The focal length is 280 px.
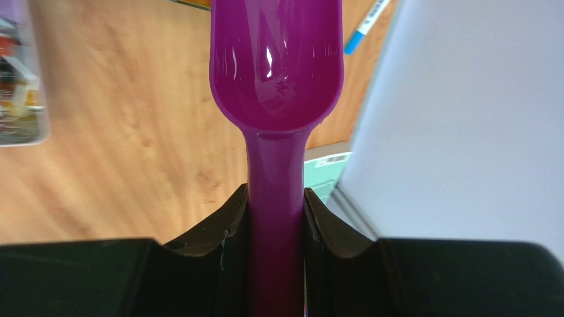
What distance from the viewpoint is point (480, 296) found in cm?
3.0

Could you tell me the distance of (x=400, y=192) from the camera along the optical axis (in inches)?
19.67

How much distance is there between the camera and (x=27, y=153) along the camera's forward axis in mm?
268

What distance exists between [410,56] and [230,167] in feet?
1.00

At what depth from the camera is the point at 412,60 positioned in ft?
1.30

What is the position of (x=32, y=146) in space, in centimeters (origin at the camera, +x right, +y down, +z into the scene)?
(-23.2, -1.1, 26.5)

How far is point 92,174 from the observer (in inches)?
12.52

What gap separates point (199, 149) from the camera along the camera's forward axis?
14.60 inches

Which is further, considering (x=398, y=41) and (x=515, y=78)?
(x=398, y=41)

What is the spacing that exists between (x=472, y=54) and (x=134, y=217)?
19.02 inches

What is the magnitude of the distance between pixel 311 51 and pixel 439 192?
41.6cm

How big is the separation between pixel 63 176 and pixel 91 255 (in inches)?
13.47

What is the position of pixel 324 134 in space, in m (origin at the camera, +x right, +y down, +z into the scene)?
(0.080, -0.039, 0.486)

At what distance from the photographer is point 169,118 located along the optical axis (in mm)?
316

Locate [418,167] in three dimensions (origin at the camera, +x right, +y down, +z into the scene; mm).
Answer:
(222, 16, 447)

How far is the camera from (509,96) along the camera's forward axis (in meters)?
0.31

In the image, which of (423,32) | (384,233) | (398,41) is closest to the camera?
(423,32)

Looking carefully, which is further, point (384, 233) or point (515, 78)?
point (384, 233)

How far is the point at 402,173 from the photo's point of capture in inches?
18.91

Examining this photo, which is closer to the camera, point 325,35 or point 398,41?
point 325,35

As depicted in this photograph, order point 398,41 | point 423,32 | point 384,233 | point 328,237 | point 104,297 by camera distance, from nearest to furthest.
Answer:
point 104,297
point 328,237
point 423,32
point 398,41
point 384,233

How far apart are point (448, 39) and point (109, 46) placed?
0.37 metres
